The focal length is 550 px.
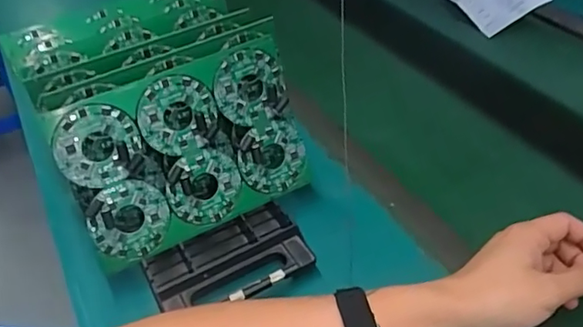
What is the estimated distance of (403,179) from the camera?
59.2 centimetres

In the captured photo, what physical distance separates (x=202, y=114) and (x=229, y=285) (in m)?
0.152

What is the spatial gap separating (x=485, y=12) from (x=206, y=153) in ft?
1.785

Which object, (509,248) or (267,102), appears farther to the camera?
(267,102)

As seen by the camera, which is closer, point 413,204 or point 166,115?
point 166,115

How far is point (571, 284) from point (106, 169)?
0.372m

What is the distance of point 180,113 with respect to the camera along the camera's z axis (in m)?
0.494

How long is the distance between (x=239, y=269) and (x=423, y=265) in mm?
171

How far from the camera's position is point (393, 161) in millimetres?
610

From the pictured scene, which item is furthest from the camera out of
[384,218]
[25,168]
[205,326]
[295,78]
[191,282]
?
[25,168]

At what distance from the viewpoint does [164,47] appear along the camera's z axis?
1.622 ft

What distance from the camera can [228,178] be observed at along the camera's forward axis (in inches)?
19.83

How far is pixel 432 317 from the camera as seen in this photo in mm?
392

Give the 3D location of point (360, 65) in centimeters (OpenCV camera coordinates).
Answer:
(8.7, -12.5, 69.9)

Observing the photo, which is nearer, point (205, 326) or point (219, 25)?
point (205, 326)

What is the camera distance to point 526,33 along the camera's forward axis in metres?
0.797

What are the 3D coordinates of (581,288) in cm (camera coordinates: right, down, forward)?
(21.4, 9.3, 40.7)

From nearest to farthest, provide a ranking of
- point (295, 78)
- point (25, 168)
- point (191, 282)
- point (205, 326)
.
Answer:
point (205, 326)
point (191, 282)
point (295, 78)
point (25, 168)

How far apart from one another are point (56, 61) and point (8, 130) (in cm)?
133.8

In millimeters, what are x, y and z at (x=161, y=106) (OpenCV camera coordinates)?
(-110, -48, 465)

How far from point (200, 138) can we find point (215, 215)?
7.3 centimetres

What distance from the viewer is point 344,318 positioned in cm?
39.5

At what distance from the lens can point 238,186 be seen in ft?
1.672
